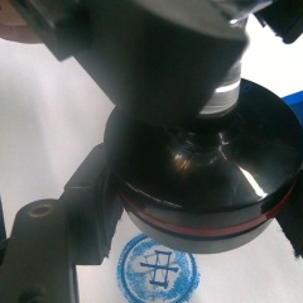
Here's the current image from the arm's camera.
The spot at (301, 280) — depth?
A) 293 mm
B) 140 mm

B

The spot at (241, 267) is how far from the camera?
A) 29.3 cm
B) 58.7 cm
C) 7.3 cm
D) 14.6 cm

D

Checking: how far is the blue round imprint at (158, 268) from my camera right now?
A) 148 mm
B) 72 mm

A

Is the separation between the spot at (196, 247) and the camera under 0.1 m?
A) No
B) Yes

B

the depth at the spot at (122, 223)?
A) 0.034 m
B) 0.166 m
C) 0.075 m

B

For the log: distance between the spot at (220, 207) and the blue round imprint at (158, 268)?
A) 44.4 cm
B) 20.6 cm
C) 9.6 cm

C

